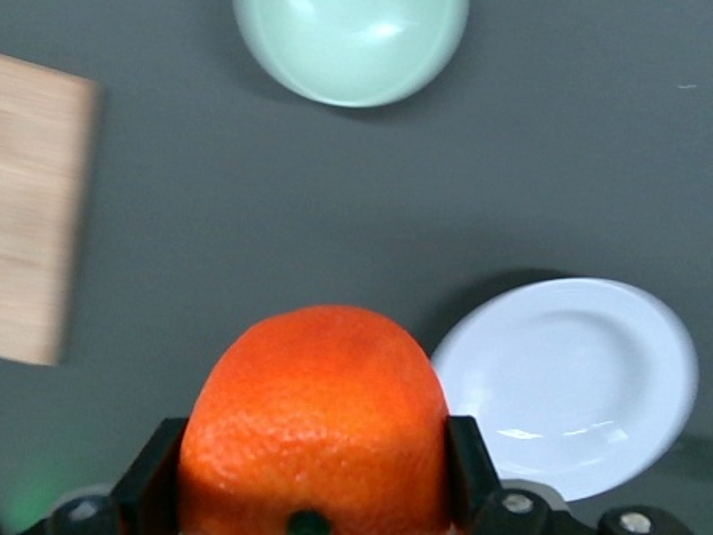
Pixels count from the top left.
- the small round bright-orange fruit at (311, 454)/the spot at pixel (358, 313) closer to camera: the small round bright-orange fruit at (311, 454)
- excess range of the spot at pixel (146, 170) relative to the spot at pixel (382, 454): 337mm
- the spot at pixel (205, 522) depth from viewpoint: 135mm
